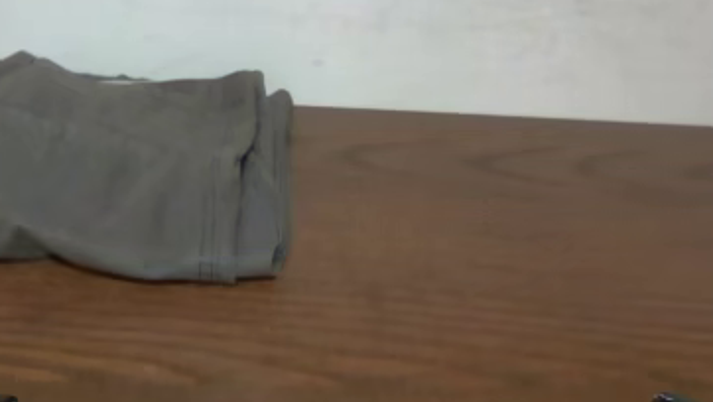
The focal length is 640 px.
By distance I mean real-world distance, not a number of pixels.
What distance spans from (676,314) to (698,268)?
0.06 m

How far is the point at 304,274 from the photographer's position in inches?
15.54

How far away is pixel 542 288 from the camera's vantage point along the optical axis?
406 millimetres

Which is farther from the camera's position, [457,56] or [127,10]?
[457,56]

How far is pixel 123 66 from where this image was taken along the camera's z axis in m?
0.57

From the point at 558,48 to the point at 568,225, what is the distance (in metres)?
0.20

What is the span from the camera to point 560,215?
19.00 inches

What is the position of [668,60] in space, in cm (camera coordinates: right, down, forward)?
(29.4, -13.3, 61.0)

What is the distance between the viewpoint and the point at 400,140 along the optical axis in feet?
1.85

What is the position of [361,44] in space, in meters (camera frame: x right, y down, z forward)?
(0.004, -0.142, 0.580)

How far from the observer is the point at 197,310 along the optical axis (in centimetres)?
35.7

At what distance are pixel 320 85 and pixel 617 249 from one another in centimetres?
29.6

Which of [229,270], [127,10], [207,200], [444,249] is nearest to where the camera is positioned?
[229,270]

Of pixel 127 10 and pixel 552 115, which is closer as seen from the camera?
pixel 127 10

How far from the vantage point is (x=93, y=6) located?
21.42 inches

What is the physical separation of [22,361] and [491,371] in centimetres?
24.0

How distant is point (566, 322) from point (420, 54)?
299 mm

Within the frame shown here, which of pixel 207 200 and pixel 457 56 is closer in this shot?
pixel 207 200

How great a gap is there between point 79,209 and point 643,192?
0.43m

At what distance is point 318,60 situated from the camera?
1.918 ft

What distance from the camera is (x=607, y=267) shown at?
0.43m

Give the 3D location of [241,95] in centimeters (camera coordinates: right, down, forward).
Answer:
(-9.4, -8.6, 51.7)

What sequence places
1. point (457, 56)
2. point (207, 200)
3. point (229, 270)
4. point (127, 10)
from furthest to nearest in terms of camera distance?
1. point (457, 56)
2. point (127, 10)
3. point (207, 200)
4. point (229, 270)
